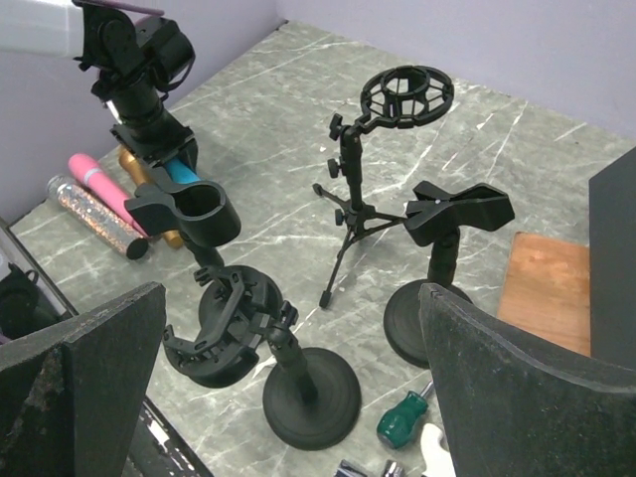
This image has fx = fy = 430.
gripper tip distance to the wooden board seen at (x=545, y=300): 449 mm
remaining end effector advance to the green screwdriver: 54 mm
